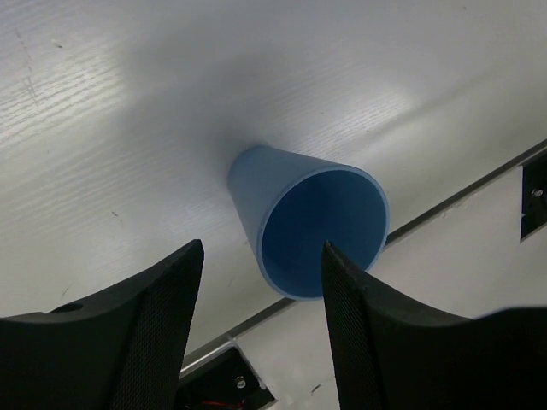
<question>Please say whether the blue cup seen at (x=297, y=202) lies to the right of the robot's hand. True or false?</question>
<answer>true</answer>
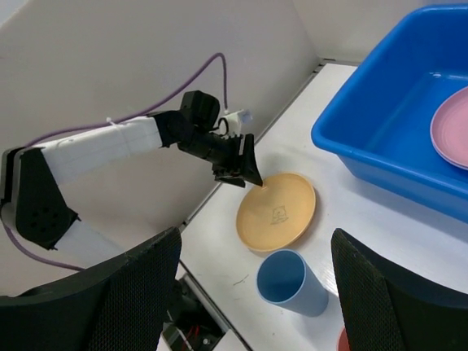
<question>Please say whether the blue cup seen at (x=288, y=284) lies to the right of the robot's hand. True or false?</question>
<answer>true</answer>
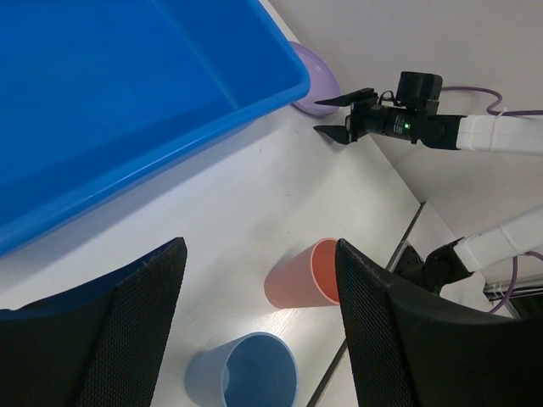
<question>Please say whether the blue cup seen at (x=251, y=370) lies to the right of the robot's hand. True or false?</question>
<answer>false</answer>
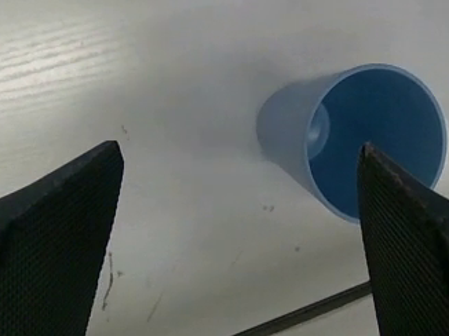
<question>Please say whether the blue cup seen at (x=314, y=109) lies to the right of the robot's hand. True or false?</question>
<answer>true</answer>
